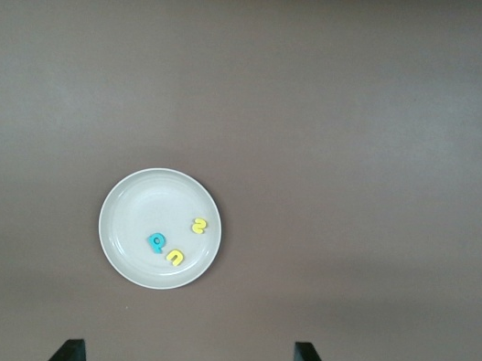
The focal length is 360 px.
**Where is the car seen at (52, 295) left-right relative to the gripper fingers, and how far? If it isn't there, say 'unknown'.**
unknown

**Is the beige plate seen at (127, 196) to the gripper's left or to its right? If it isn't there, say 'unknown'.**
From what I can see, left.

